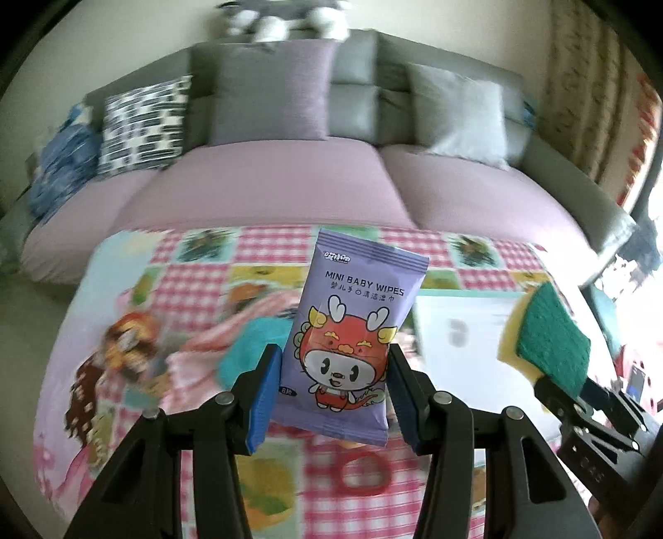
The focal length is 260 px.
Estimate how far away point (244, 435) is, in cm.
6.4
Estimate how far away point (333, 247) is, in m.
0.132
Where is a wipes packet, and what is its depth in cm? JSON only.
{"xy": [362, 285], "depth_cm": 12.3}
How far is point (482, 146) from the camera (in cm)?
68.3
